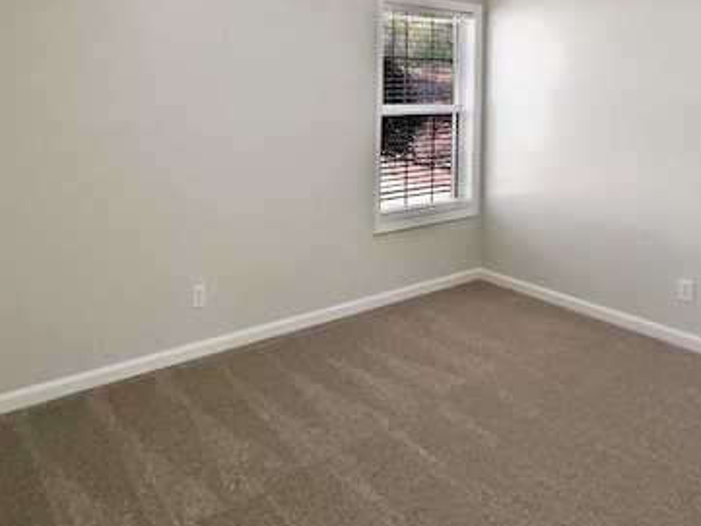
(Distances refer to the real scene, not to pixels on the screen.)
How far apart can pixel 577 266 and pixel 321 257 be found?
5.54 ft

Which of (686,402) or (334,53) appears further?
(334,53)

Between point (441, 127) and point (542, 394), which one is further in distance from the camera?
point (441, 127)

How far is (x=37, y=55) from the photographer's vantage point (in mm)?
2901

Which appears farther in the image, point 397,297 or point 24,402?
point 397,297

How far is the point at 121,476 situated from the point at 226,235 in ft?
4.71

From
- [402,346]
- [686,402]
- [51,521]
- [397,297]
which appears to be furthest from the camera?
[397,297]

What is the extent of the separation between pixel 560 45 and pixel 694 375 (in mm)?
2190

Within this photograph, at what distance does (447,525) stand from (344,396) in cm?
101

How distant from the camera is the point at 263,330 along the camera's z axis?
3.84 metres

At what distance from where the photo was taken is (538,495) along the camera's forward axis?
232 cm

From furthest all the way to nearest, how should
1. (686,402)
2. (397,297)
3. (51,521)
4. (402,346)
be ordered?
1. (397,297)
2. (402,346)
3. (686,402)
4. (51,521)

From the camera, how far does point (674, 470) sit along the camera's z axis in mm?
2412

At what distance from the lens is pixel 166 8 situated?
318 cm

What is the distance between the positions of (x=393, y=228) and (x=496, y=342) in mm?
1082

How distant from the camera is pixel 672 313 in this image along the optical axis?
3.58 meters

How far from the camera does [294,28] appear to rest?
3581 mm

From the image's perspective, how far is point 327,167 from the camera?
3.89 m

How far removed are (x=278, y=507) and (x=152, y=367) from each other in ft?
4.63

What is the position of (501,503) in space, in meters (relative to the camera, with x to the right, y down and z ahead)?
(0.55, 0.86, 2.28)

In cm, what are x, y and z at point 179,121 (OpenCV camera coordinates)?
(-86, -73, 332)

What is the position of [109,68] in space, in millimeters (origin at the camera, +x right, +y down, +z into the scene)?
(-1115, -916, 3082)

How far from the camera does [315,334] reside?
3889 mm
